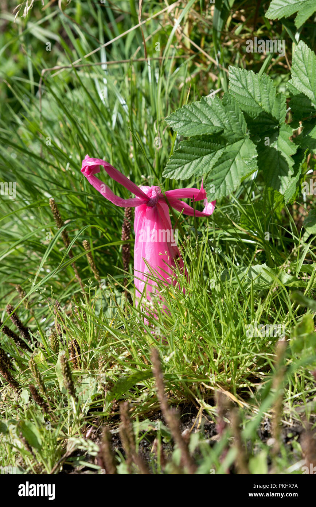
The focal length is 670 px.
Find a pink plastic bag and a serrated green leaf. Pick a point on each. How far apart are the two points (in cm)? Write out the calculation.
Pink plastic bag: at (149, 223), depth ≈ 87.3 cm
Serrated green leaf: at (215, 153), depth ≈ 83.9 cm
Difference across the image ≈ 12.1 cm
Depth difference = 87.3 − 83.9 = 3.4 cm
Total distance = √(difference across the image² + depth difference²) = √(12.1² + 3.4²) = 12.6 cm
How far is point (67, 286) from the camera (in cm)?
107.5
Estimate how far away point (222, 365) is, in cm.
80.9
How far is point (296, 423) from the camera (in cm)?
74.0
